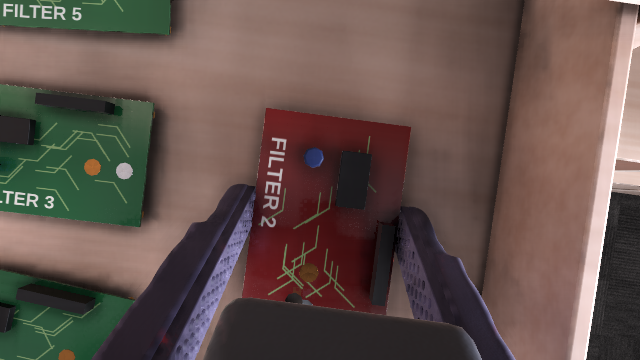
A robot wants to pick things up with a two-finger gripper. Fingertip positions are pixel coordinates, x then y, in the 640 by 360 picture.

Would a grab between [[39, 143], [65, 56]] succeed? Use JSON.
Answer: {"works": true}

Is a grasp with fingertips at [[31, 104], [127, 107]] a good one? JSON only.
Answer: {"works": true}

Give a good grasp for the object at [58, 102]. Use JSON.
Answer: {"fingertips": [[77, 135], [80, 75]]}

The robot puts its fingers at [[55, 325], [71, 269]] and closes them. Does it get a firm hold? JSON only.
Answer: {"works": true}

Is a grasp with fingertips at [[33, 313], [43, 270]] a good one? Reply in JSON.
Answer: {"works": true}

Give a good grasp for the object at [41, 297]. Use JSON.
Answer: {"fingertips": [[53, 326], [67, 267]]}

